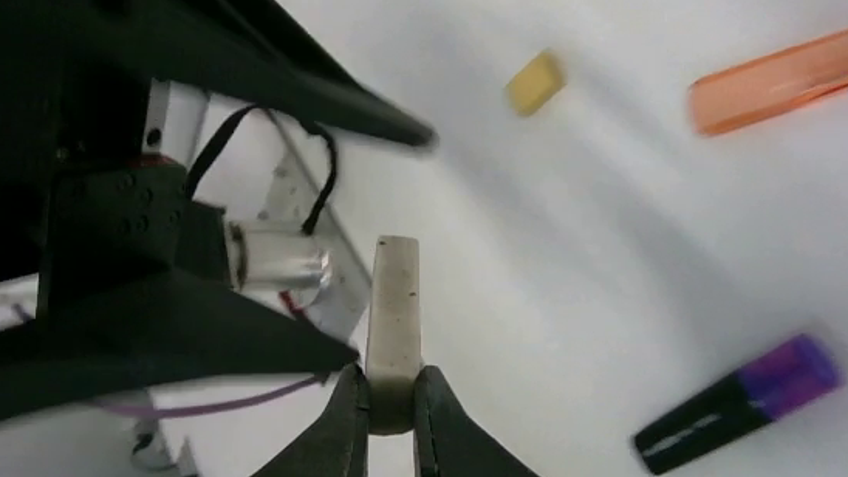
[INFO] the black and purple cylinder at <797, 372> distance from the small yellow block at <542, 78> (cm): 20
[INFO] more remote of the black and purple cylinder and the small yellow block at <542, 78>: small yellow block
